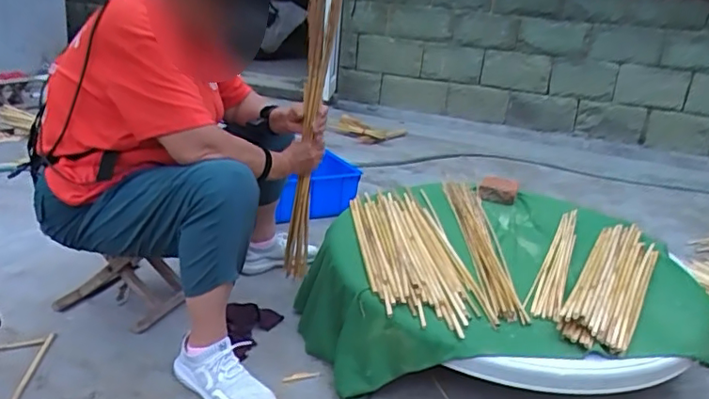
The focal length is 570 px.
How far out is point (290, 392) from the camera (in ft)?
3.981

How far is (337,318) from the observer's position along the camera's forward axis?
1291mm

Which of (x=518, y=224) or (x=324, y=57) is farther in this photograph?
(x=518, y=224)

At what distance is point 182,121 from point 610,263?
1.044 metres

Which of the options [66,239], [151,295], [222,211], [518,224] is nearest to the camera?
[222,211]

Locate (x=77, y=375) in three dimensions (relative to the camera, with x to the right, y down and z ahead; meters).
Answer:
(-0.589, 0.373, 1.207)

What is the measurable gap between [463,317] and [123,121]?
799 millimetres

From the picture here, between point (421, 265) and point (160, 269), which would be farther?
point (160, 269)

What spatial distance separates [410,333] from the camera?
1.154m

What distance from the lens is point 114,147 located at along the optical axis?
3.865ft

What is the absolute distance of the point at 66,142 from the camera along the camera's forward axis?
119.6 cm

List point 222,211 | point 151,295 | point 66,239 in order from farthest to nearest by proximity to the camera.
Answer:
point 151,295, point 66,239, point 222,211

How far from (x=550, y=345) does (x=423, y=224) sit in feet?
1.802

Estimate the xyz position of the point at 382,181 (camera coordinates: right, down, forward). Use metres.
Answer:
(0.137, -0.091, 2.813)

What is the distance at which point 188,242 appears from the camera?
110.1 cm

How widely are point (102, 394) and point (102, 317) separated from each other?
11.50 inches

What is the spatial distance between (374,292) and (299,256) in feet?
1.728

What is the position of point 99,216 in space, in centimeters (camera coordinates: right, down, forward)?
(-53.3, 3.6, 118.7)

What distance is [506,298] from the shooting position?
1.235 metres

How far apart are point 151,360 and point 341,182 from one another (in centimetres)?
107.9

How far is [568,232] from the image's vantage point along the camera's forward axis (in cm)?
155.1

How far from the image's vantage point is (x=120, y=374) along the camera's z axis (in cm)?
124.8

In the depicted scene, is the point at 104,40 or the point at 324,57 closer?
the point at 104,40
